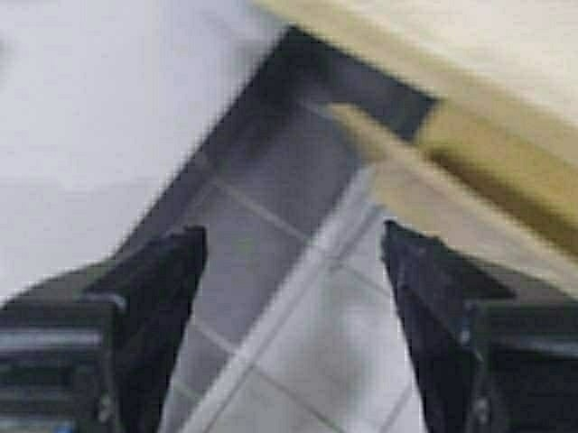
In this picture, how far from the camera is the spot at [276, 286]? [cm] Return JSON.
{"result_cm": 118.6}
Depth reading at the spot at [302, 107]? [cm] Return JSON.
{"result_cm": 130.6}
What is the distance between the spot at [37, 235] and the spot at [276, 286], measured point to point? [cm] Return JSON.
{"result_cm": 48.5}
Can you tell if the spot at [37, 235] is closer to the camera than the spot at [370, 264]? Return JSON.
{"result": true}
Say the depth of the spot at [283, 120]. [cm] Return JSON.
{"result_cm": 130.0}
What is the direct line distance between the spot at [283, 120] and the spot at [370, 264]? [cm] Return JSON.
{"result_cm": 37.7}
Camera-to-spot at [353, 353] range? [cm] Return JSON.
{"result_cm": 114.1}
